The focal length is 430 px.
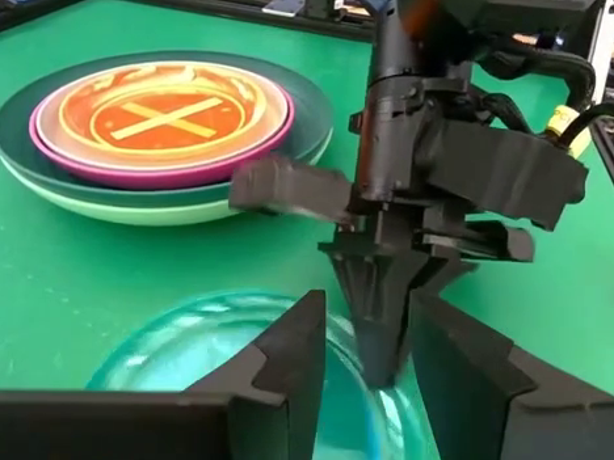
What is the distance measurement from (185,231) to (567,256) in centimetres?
28.2

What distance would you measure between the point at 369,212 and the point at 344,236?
0.017m

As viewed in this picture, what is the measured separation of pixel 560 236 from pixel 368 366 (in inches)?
8.38

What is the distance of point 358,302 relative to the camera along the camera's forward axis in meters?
0.208

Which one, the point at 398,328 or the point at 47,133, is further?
the point at 47,133

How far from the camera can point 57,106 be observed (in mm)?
330

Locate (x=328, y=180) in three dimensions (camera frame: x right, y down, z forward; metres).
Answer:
(0.009, -0.021, 0.177)

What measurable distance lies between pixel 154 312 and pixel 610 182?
1.346 feet

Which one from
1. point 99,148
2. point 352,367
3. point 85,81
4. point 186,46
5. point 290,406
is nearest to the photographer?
point 290,406

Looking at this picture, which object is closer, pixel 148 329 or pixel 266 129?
pixel 148 329

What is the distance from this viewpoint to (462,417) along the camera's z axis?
73 millimetres

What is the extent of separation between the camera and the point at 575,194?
17.7cm

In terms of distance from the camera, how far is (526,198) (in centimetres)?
16.2

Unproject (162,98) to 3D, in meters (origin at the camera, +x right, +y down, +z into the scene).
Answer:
(-0.123, -0.112, 0.368)

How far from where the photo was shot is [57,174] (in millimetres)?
268

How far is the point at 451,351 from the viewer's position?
7.6cm

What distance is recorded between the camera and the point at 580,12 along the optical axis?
14.8 cm

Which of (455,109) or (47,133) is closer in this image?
(455,109)

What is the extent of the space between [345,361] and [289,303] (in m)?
0.047

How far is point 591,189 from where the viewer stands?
375 mm

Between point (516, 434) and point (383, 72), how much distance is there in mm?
186

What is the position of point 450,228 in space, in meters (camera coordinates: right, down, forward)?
(0.071, -0.001, 0.206)

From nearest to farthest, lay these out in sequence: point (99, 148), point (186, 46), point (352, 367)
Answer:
point (352, 367)
point (99, 148)
point (186, 46)
